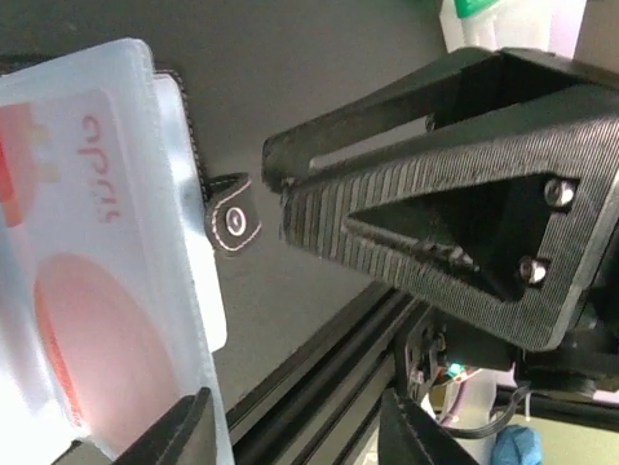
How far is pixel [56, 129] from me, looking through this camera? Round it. 9cm
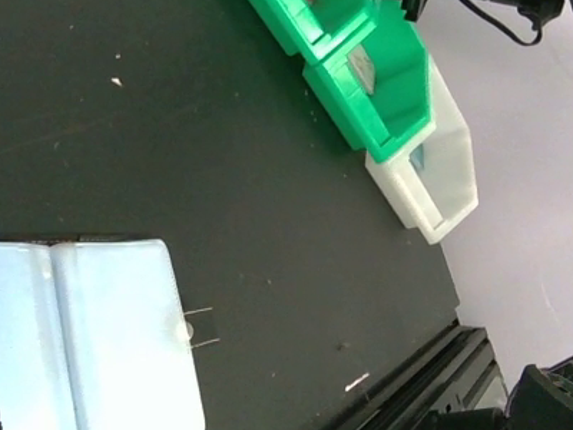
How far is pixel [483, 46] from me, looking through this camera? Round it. 75cm
